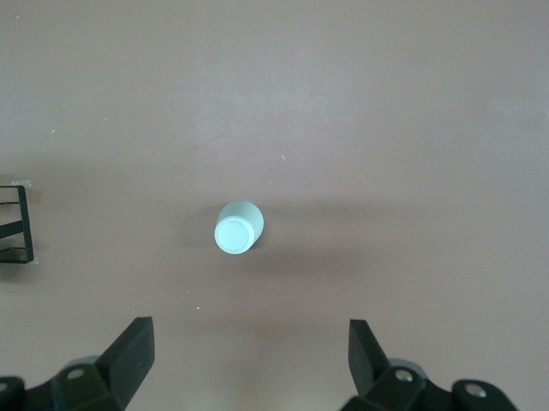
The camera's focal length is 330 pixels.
How far in the gripper's pointing direction does the pale mint green cup lie beyond the fingertips in centimetres? Don't use digits.
Thirty centimetres.
Estimate the left/right move needed to align the gripper with the pale mint green cup. Answer in centimetres. Don't use digits.
Left four centimetres.
